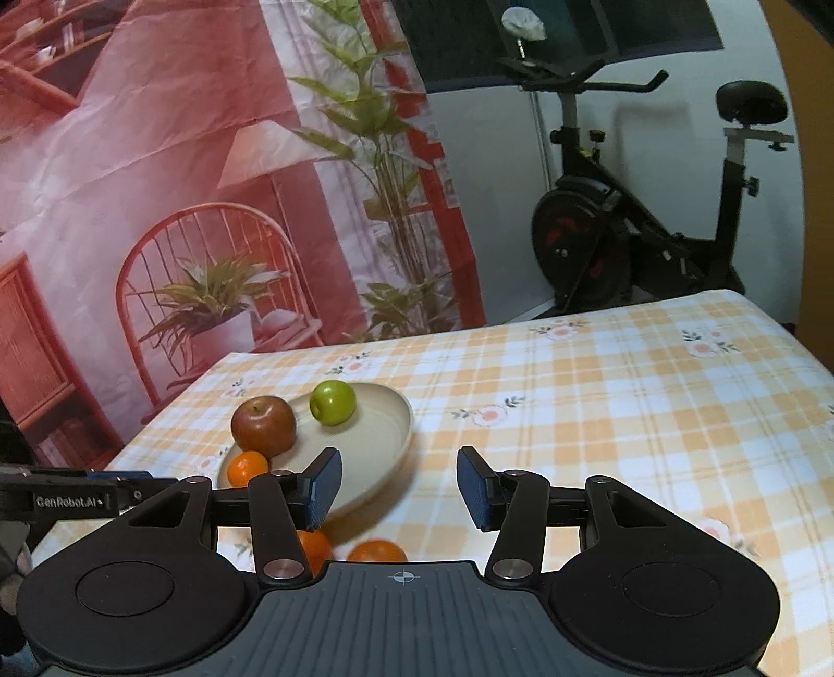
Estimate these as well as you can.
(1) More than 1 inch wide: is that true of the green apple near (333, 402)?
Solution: yes
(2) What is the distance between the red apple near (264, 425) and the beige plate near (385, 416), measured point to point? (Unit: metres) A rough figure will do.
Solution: That's roughly 0.12 metres.
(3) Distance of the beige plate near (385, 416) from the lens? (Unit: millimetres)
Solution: Its depth is about 374 millimetres.
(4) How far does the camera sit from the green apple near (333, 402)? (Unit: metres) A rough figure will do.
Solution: 0.37 metres from the camera.
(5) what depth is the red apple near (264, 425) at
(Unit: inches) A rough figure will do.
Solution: That's 14 inches.
